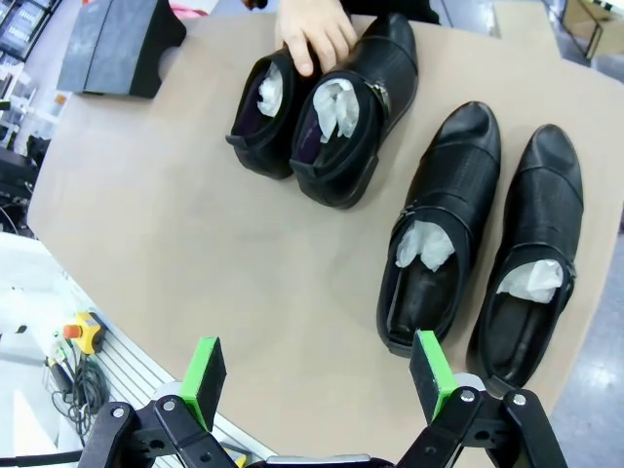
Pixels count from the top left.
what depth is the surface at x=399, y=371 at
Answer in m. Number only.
0.356
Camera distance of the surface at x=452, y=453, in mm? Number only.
73
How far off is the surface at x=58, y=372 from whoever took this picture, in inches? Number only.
30.5
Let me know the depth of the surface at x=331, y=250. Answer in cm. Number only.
40.7
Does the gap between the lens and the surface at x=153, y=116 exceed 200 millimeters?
yes
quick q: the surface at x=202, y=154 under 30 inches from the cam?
yes
